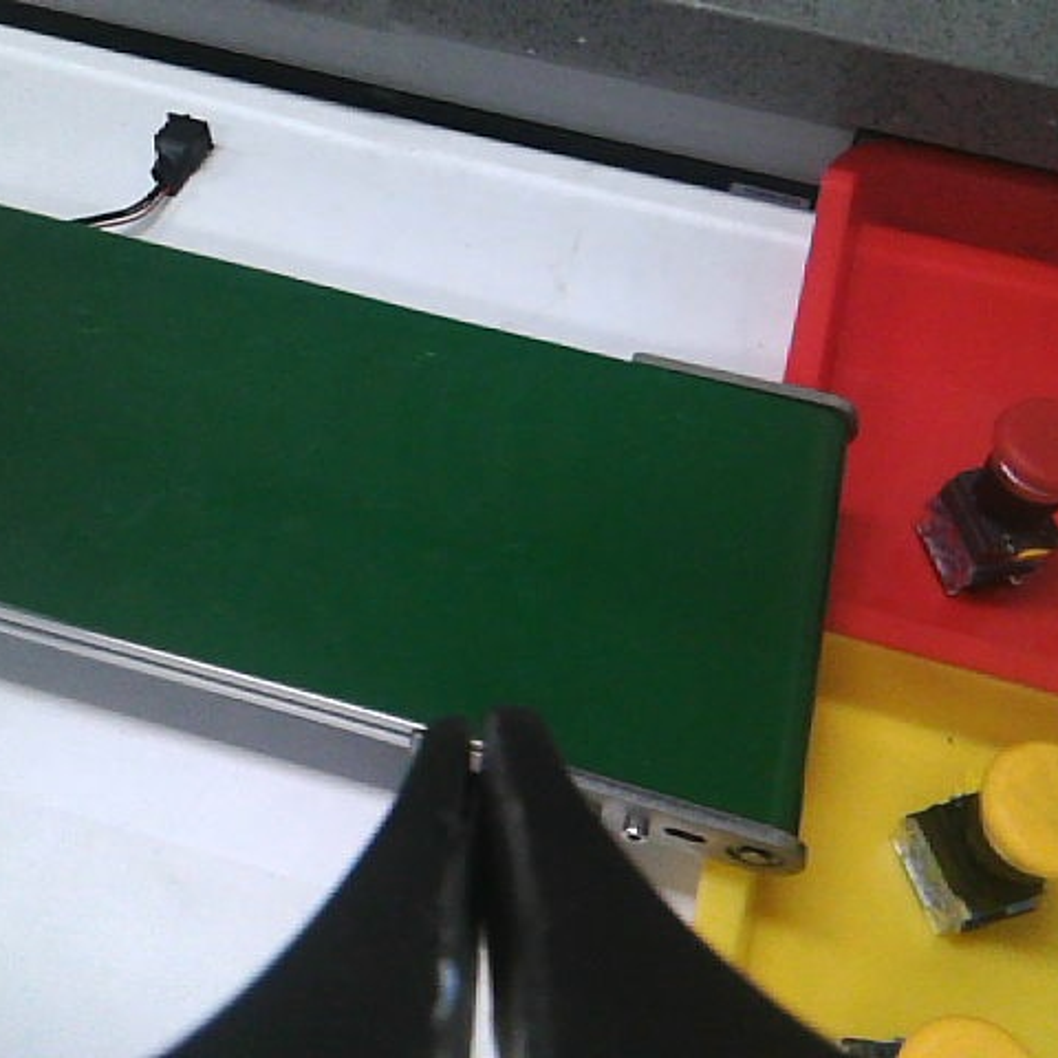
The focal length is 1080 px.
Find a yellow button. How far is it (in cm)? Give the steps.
Pixel: (1052, 814)
Edge pixels: (1053, 746), (1053, 878)
Size in the image = 878 - 746 = 132 px
Actual size: about 3.5 cm
Depth = focal length * actual size / size in the image = 1080 * 3.5 / 132 = 28.6 cm
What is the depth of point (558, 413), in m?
0.365
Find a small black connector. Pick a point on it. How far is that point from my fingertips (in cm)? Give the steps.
Where the fingertips would meet: at (503, 801), depth: about 11.7 cm
Small black connector: at (181, 144), depth: about 51.9 cm
Forward = object depth - fingertip depth = 51.9 - 11.7 = 40.2 cm
Right of the fingertips: about -14.3 cm
Down from the fingertips: about -20.3 cm
Total distance = sqrt(forward^2 + right^2 + down^2) = sqrt(40.2^2 + (-14.3)^2 + (-20.3)^2) = 47.3 cm
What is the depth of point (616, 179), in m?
0.525
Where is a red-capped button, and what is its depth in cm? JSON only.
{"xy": [1052, 452], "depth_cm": 35.1}
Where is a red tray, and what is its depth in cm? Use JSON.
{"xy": [975, 285], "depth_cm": 49.1}
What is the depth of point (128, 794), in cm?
36.4
